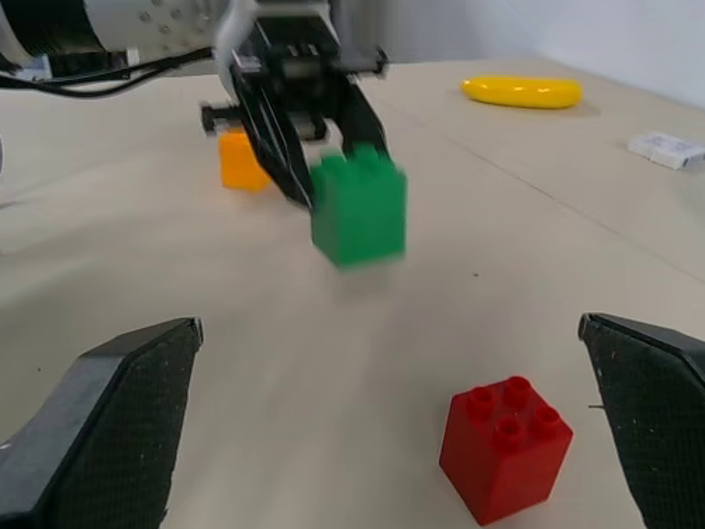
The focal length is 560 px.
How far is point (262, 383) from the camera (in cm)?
25.2
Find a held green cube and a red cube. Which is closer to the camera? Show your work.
Held green cube: at (358, 207), depth ≈ 23.8 cm
Red cube: at (505, 449), depth ≈ 18.1 cm
Depths: 18.1 < 23.8
Closer: red cube
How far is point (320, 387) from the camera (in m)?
0.25
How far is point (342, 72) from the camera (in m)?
0.28
